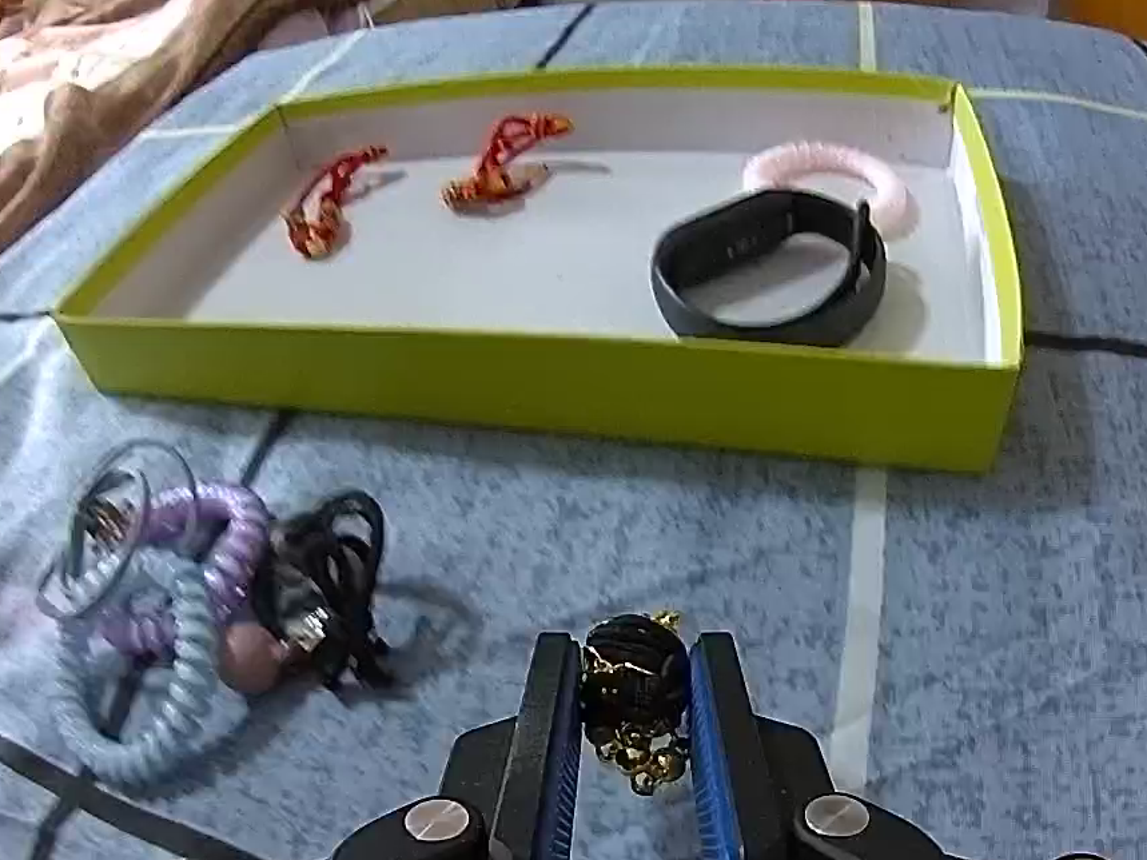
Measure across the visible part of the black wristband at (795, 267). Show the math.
True size ≈ 6.0 cm
Endpoints: (653, 257), (885, 274)
Size in the image = √((885 − 653)² + (274 − 257)²) = 233 px
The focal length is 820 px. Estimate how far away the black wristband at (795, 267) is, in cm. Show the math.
Distance from the camera = focal length × true size ÷ size in the image = 820 × 6.0 ÷ 233 = 21.1 cm
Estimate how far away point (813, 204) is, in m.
0.221
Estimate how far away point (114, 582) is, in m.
0.156
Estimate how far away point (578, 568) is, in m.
0.171
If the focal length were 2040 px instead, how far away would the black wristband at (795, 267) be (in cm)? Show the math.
Distance from the camera = focal length × true size ÷ size in the image = 2040 × 6.0 ÷ 233 = 52.5 cm
